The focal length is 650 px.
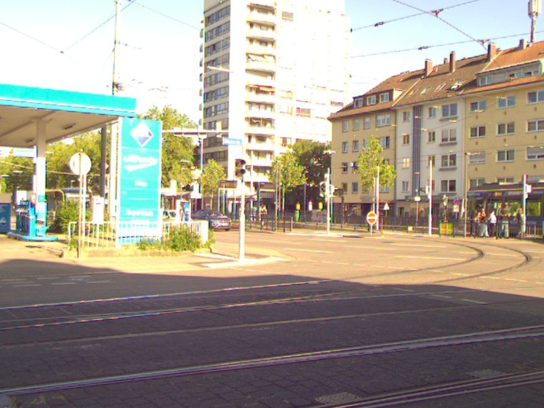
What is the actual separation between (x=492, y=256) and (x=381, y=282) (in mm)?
8489

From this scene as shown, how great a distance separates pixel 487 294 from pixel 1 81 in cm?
1715

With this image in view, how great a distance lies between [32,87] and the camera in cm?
2184

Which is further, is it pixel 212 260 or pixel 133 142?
pixel 133 142

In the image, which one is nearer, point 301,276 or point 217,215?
point 301,276

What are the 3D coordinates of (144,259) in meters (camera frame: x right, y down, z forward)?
(-3.37, 1.38, 16.94)

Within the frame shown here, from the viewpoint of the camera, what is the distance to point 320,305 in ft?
29.8

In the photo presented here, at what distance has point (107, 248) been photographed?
59.1 ft

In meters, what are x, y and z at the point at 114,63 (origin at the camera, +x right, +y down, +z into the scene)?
(-7.87, -6.72, 32.00)

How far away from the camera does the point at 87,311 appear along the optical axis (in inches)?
321

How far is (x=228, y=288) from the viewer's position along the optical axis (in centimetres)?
1070

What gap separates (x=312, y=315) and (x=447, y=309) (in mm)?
2000

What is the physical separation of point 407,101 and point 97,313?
76.3m

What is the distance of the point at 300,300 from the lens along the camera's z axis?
947 centimetres

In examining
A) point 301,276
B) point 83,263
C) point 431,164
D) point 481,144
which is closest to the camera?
point 301,276

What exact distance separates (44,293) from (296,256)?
1015 cm

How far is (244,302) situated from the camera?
9.17 m

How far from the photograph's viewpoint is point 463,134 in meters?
74.0

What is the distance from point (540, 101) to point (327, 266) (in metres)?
57.8

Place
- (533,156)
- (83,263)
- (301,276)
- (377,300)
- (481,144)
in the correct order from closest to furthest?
1. (377,300)
2. (301,276)
3. (83,263)
4. (533,156)
5. (481,144)

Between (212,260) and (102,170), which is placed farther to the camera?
(102,170)

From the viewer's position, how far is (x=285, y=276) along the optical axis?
42.4ft

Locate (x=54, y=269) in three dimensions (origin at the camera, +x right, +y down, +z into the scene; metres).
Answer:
(-4.97, 1.43, 14.57)
